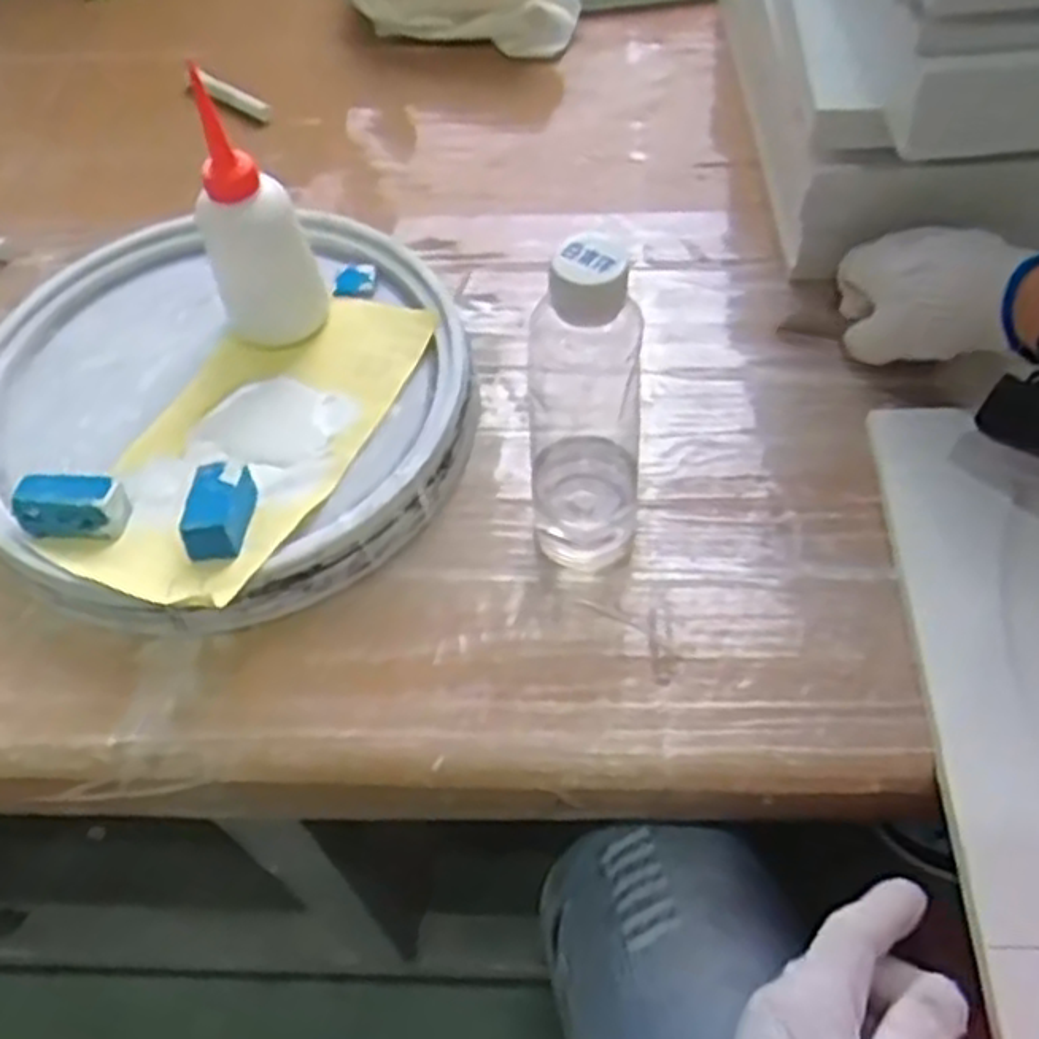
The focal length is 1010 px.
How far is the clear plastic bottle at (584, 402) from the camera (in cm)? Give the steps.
Edges: (584, 233), (584, 572)
True span ≈ 16.0 cm
Span in pixels = 572 − 233 = 339 px
Depth = focal length × true span ÷ span in pixels = 1010 × 16.0 ÷ 339 = 47.7 cm
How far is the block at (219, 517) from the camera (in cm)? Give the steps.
Edges: (233, 463), (200, 562)
True span ≈ 5.4 cm
Span in pixels = √((233 − 200)² + (562 − 463)²) = 104 px
Depth = focal length × true span ÷ span in pixels = 1010 × 5.4 ÷ 104 = 52.4 cm
